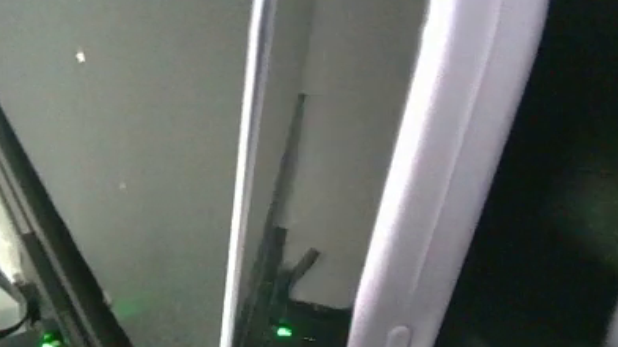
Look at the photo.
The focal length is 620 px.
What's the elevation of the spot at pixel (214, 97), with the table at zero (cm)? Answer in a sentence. It's 0.0 cm up.
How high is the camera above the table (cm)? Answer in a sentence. It's 7.7 cm up.
